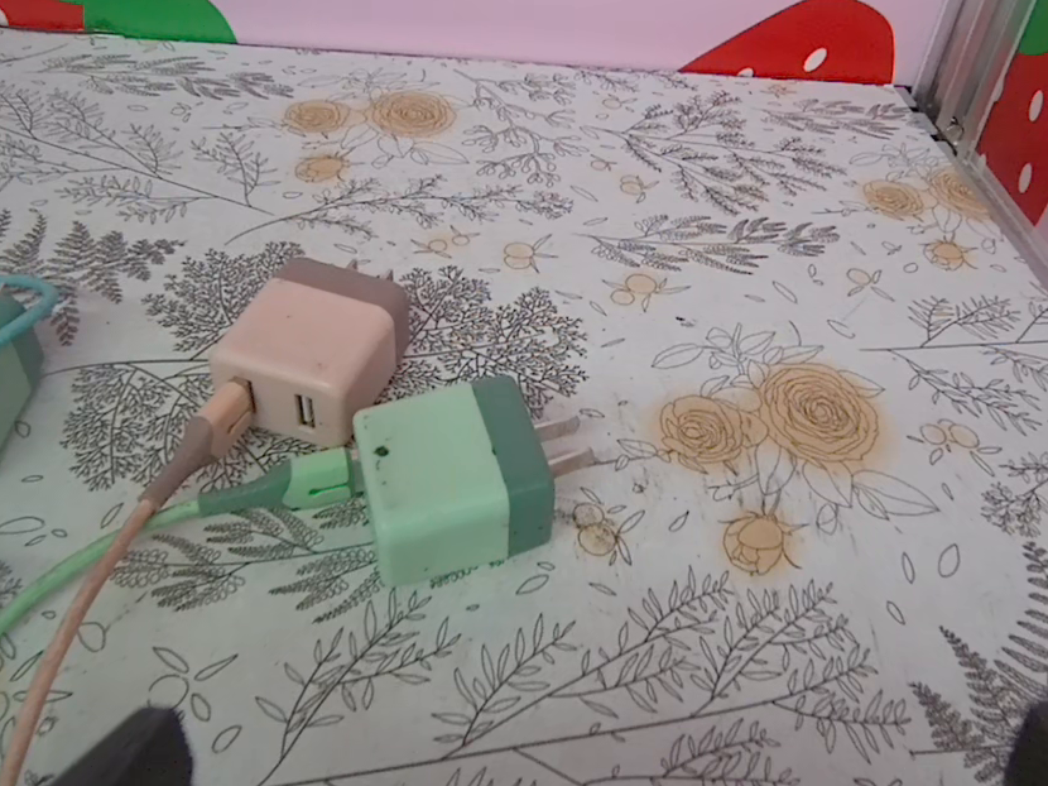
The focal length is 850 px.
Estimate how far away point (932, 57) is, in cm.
50.3
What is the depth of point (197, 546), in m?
0.219
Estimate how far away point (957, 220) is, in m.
0.375
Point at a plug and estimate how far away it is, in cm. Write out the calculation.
Location: (458, 469)
Edge pixels: (454, 386), (499, 561)
Size in pixels = √((499 - 454)² + (561 - 386)²) = 181 px
Physical size ≈ 4.5 cm
Depth = focal length · physical size / size in pixels = 850 · 4.5 / 181 = 21.1 cm
